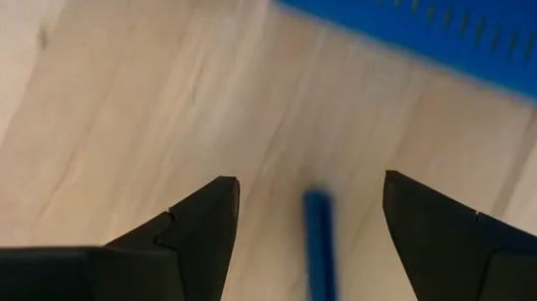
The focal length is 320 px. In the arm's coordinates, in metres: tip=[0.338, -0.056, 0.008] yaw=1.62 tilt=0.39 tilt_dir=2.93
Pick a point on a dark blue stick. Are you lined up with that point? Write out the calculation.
Dark blue stick: pixel (319, 241)
Where the gripper would land: (301, 176)
Gap right in the picture ≈ 0.007 m
Gap up in the picture ≈ -0.025 m
Picture right, in the arm's axes = (cos(yaw), sin(yaw)) = (cos(1.62), sin(1.62)) = (-0.049, 0.999)
Picture up, in the arm's axes = (-sin(yaw), cos(yaw)) = (-0.999, -0.049)
Move = gap right × picture right + gap up × picture up = 0.007 × (-0.049, 0.999) + (-0.025) × (-0.999, -0.049) = (0.025, 0.008) m
Target = tip + move = (0.338, -0.056) + (0.025, 0.008) = (0.363, -0.048) m
Length of the move = √(0.025² + 0.008²) = 0.026 m
Lined up (within 0.02 m)? 0.026 ≥ 0.02, so no
